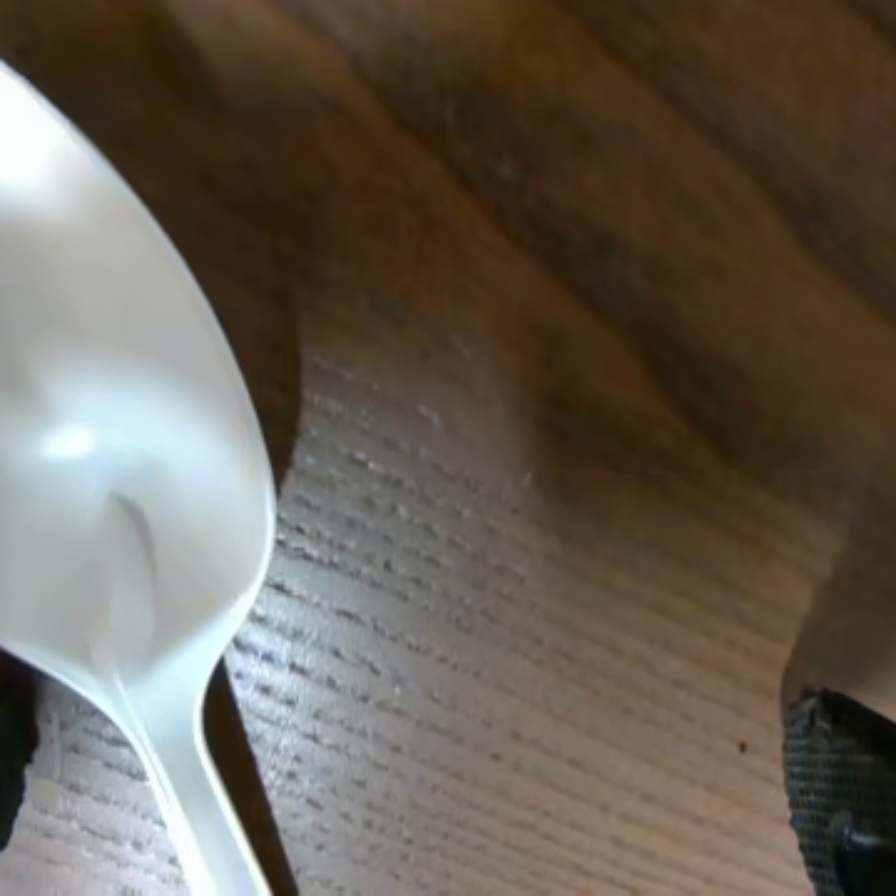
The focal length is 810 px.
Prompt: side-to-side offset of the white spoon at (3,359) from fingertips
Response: left by 3.4 centimetres

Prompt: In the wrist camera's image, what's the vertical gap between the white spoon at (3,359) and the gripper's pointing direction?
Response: up by 4.8 centimetres

